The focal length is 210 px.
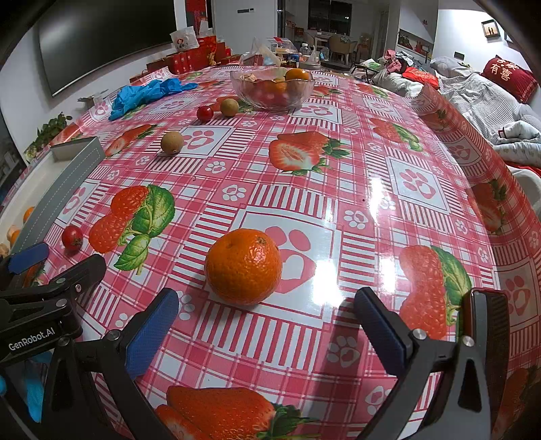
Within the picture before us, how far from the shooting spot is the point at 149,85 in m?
0.333

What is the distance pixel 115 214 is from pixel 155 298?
11.3cm

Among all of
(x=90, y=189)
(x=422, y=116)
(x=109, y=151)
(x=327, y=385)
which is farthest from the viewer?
(x=422, y=116)

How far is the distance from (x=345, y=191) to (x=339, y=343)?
0.118m

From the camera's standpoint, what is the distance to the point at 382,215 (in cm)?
14.6

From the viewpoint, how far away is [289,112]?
25.7 cm

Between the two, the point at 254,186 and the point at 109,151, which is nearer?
the point at 254,186

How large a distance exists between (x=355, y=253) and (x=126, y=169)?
0.239 meters

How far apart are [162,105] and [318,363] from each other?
17.18 inches

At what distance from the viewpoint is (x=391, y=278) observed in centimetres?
11.5

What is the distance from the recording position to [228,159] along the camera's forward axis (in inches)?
7.37

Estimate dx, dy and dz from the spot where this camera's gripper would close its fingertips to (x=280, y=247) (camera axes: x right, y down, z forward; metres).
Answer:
(0.008, -0.026, 0.001)

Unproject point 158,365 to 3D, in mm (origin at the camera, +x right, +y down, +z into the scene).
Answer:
(-59, 74, 87)

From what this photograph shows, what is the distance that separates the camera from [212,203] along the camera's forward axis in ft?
0.505

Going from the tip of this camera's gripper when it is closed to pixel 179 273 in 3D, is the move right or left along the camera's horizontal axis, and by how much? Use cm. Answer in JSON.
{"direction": "left", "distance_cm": 5.5}

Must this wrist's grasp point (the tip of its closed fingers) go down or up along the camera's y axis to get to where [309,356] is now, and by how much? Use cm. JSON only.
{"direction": "down", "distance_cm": 2.8}

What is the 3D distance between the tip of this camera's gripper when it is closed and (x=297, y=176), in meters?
0.096

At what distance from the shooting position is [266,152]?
0.193 meters

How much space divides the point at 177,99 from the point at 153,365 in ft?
1.404

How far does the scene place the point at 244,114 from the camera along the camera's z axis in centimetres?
25.0

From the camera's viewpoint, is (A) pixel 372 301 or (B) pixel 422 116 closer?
(A) pixel 372 301

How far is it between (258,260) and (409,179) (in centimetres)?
18.7

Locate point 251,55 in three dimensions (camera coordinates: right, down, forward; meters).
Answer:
(-0.052, -0.668, 0.581)

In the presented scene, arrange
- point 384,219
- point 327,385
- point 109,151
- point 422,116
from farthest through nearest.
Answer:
point 422,116, point 109,151, point 384,219, point 327,385

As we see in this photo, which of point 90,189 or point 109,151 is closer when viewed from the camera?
point 90,189

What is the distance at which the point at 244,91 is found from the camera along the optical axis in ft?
0.792

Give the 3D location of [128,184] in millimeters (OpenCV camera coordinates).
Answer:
(-137, -46, 173)
